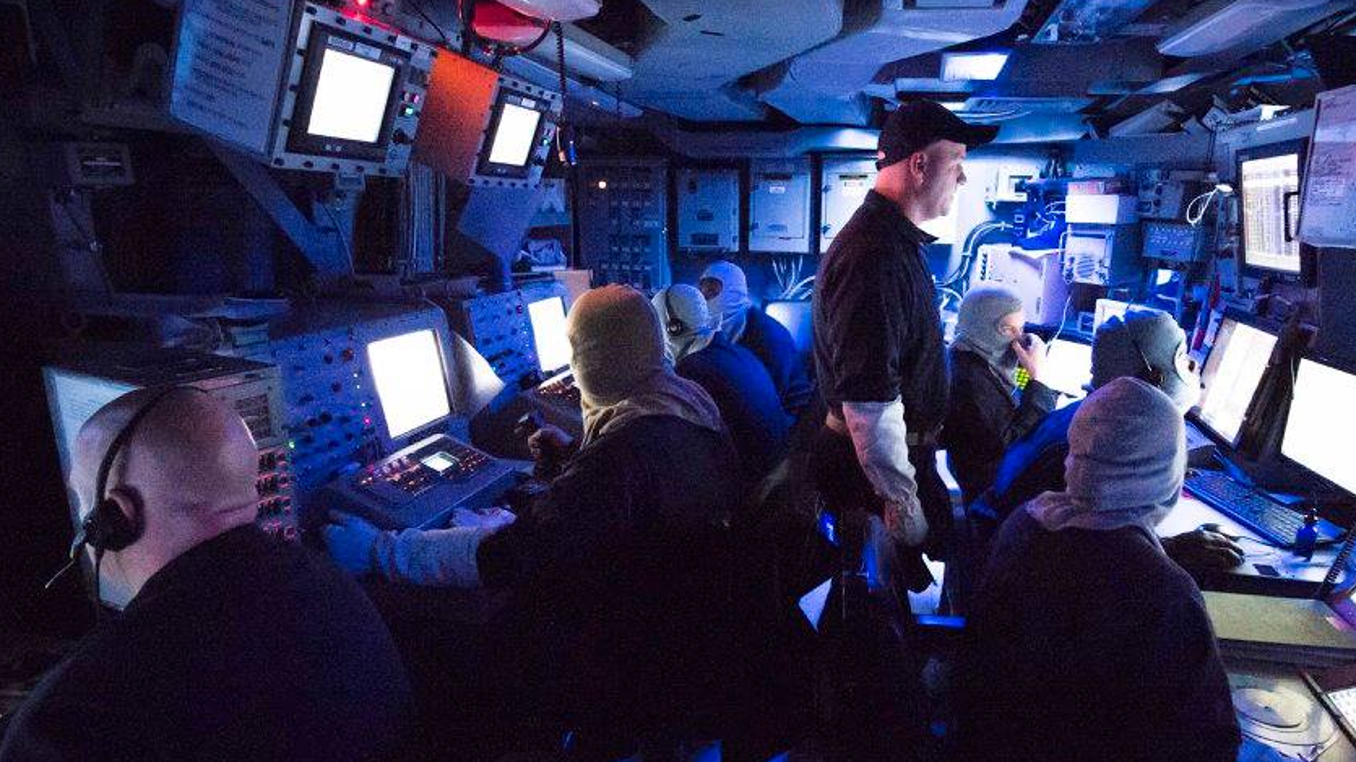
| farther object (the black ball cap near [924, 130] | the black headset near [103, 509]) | The black ball cap |
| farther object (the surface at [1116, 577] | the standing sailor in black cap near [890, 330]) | The standing sailor in black cap near [890, 330] |
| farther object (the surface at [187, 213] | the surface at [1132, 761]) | The surface at [187, 213] |
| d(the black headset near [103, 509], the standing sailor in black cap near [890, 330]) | 1.31 m |
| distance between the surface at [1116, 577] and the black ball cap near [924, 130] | 1.06 m |
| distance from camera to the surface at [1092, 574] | 1.20 m |
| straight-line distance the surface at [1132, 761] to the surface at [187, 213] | 2.16 m |
